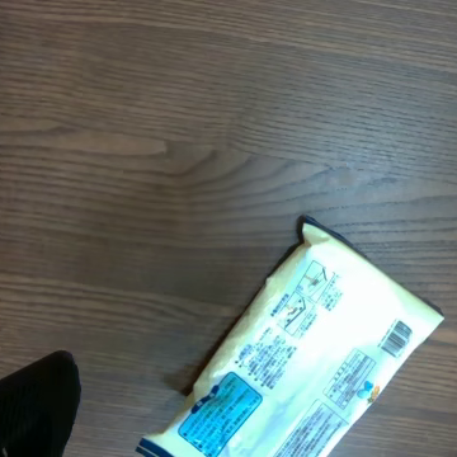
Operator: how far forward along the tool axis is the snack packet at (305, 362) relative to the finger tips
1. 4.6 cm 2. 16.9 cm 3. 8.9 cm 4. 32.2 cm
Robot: 2
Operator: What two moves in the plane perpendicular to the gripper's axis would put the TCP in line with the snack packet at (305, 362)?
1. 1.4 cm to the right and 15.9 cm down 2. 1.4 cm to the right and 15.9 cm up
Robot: 1
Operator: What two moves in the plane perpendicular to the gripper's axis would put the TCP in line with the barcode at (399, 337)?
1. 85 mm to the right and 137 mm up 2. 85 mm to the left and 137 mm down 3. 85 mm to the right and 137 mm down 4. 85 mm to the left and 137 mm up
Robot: 3
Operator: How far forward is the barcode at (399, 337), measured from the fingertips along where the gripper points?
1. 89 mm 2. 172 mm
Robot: 2
